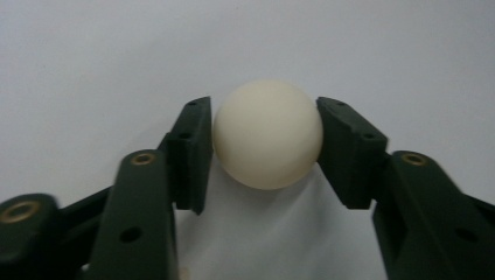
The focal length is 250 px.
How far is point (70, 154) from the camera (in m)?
0.103
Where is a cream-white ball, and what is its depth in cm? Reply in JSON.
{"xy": [266, 125], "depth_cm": 8.4}
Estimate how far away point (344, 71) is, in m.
0.132
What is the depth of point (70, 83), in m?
0.116
